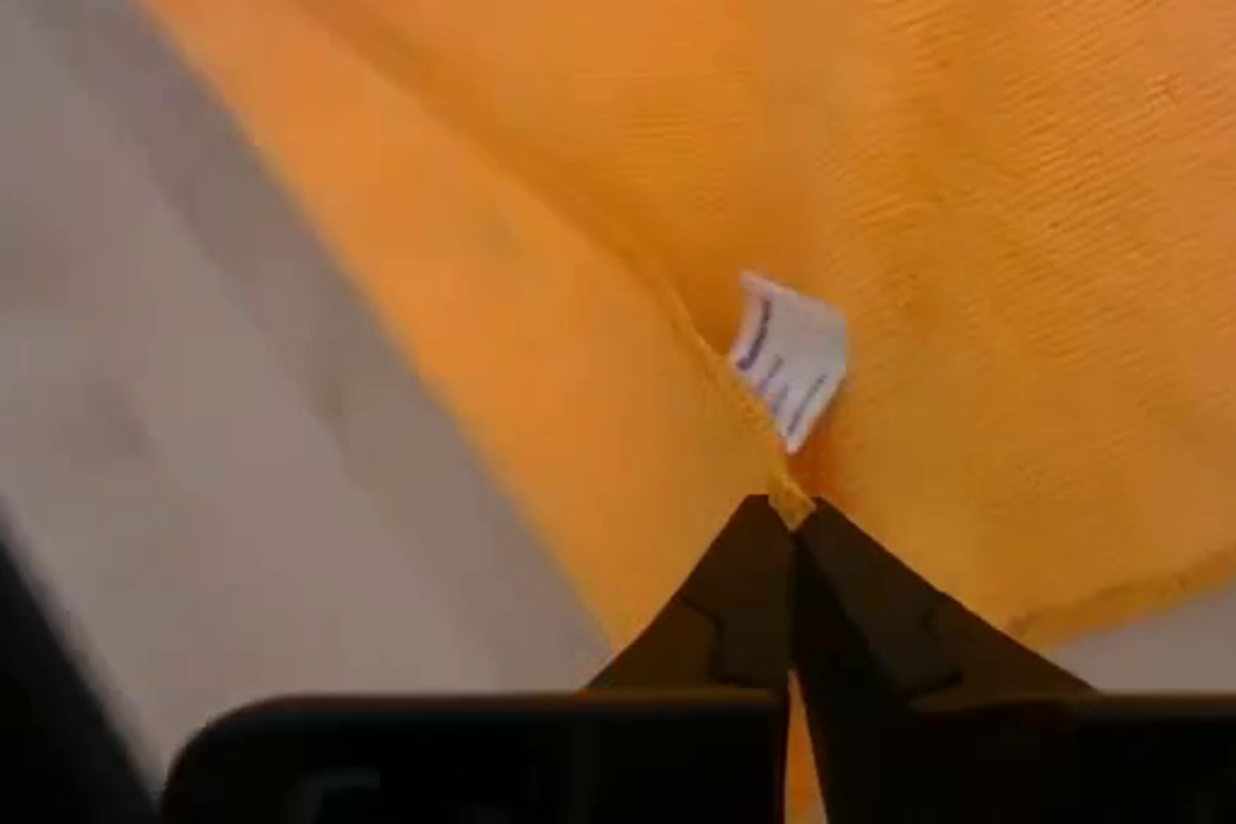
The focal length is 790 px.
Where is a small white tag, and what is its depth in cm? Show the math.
Position in the image: (791, 342)
Opposite edges: (728, 355), (842, 376)
Apparent size = sqrt((842 - 728)^2 + (376 - 355)^2) = 116 px
Physical size ≈ 2.2 cm
Depth = focal length * physical size / apparent size = 790 * 2.2 / 116 = 15.0 cm
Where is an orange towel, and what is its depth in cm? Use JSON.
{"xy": [1120, 170], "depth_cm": 13.4}
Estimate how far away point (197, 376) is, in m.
0.196
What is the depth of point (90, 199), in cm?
20.7
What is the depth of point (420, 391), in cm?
17.7
